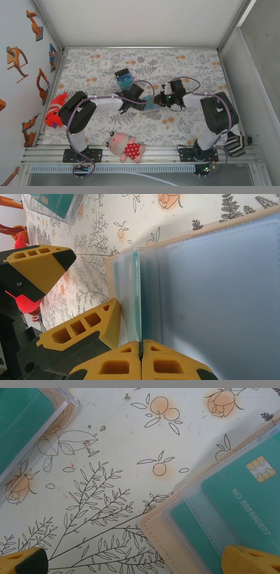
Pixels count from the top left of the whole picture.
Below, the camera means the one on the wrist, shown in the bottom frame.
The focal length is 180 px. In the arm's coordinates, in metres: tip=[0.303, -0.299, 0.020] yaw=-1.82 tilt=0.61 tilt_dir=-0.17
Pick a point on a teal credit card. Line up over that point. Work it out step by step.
Teal credit card: pixel (243, 493)
Going straight down, the gripper lands at: (135, 551)
Offset right in the image ≈ 0.057 m
Offset up in the image ≈ 0.031 m
Image right, in the arm's axes = (cos(yaw), sin(yaw)) = (cos(-1.82), sin(-1.82)) = (-0.247, -0.969)
Image up, in the arm's axes = (-sin(yaw), cos(yaw)) = (0.969, -0.247)
Move = offset right × image right + offset up × image up = 0.057 × (-0.247, -0.969) + 0.031 × (0.969, -0.247) = (0.016, -0.063) m
Goal = tip + move = (0.303, -0.299) + (0.016, -0.063) = (0.319, -0.362) m
Length of the move = √(0.016² + (-0.063)²) = 0.065 m
Lined up already (within 0.02 m)? 0.065 ≥ 0.02, so no
